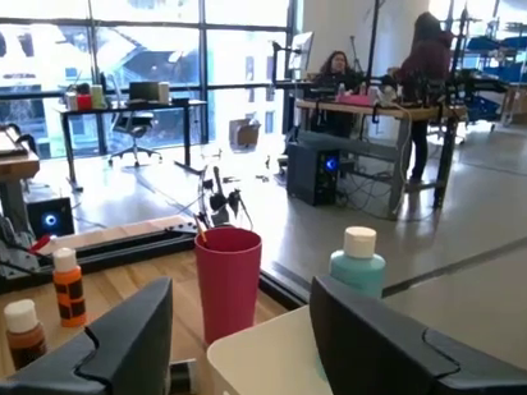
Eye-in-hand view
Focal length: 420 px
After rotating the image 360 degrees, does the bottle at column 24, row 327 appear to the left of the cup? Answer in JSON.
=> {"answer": "yes"}
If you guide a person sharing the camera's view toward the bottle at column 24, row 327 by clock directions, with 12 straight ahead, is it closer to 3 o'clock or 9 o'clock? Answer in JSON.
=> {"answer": "9 o'clock"}
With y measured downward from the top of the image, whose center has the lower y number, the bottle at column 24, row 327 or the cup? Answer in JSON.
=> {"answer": "the cup"}
